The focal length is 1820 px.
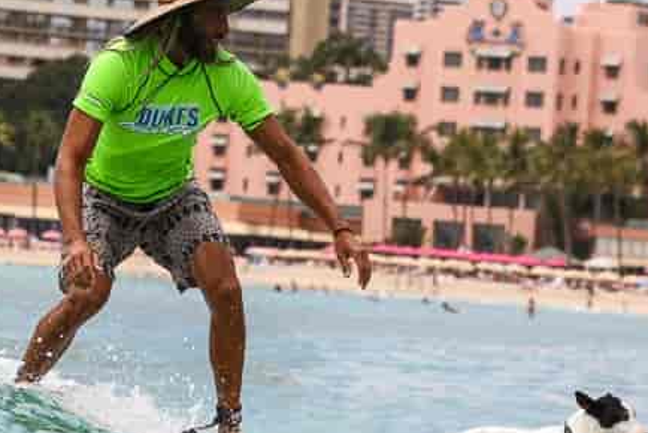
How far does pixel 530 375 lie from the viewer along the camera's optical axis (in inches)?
1381

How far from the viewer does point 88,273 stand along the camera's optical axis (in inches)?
312

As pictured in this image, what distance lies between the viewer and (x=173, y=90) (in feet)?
27.6

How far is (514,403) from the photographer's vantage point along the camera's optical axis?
2652 centimetres

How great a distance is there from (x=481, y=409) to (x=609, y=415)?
1536cm

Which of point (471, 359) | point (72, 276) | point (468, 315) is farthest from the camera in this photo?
point (468, 315)

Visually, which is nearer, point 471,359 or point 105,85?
point 105,85

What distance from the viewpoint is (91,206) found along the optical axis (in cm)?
871

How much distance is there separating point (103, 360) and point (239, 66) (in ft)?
61.6

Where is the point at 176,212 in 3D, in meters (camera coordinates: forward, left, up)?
(8.73, 0.70, 0.02)

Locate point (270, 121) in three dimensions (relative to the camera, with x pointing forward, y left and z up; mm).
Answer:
(8816, 256, 457)

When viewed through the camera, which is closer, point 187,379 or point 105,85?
point 105,85

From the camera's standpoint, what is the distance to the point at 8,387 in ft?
29.1

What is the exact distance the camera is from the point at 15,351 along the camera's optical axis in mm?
25669

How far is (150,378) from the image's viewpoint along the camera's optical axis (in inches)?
973

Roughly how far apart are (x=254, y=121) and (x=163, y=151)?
471 millimetres

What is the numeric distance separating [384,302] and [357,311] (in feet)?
40.8

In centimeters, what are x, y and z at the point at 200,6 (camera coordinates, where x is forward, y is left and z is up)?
(839, 57, 96)

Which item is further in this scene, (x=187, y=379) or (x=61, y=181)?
(x=187, y=379)

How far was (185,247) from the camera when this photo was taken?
867 cm

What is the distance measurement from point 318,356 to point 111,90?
26087mm

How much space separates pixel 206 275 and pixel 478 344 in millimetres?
38083

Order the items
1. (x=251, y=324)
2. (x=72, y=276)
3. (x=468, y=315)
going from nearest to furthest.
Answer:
(x=72, y=276) < (x=251, y=324) < (x=468, y=315)
